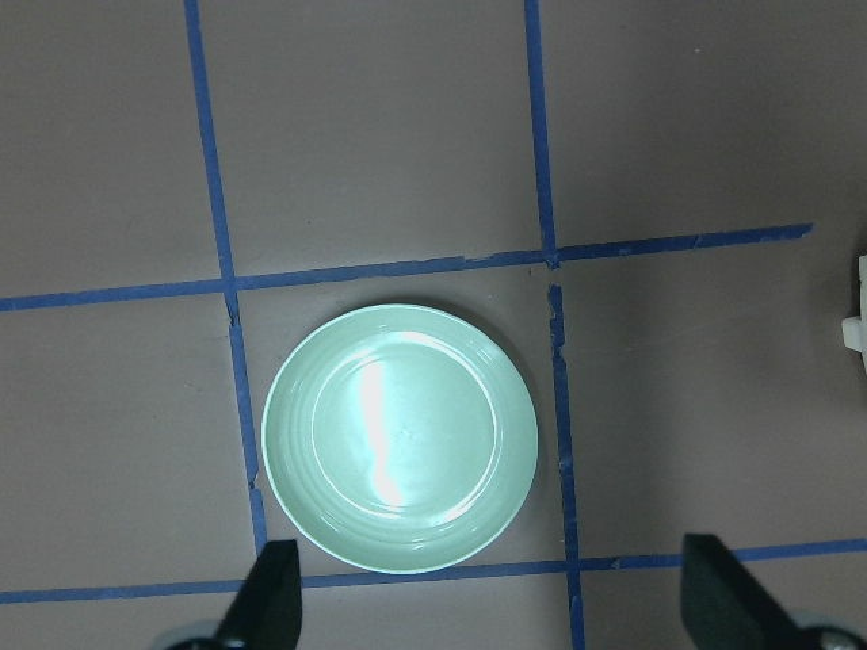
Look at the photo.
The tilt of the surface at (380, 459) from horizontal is 1 degree.
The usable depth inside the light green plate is 13 mm.
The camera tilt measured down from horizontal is 82 degrees.
